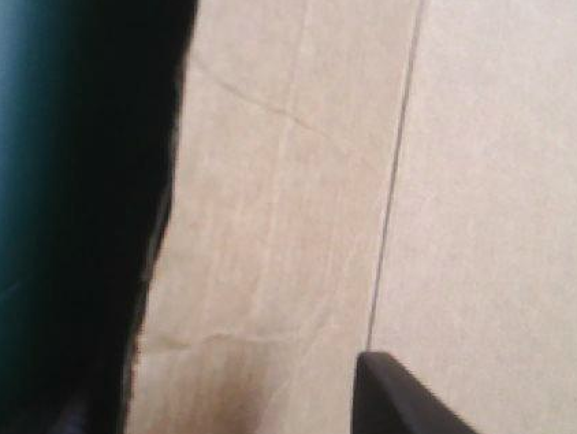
Which object lies further away from the lens, the surface at (125, 393) or the surface at (528, 355)?
(a) the surface at (528, 355)
(b) the surface at (125, 393)
(a)
I need to know if the surface at (424, 212) is closer than 5 in to the camera.
(a) Yes
(b) No
(b)
How far off is the box at (483, 136) from the surface at (528, 355)?
(a) 3.4 in
(b) 1.6 in
(a)
Please tell me the depth of the surface at (471, 373) as seen from the camera.
(a) 8.7 in
(b) 15.8 in
(c) 4.8 in
(d) 2.6 in
(a)
Depth check: which is nearer the camera, the box at (483, 136) or the surface at (152, 8)?
(a) the box at (483, 136)
(b) the surface at (152, 8)
(b)
what depth is the surface at (543, 386) at
(a) 6.4 in
(b) 10.3 in
(c) 16.4 in
(d) 26.2 in
(b)
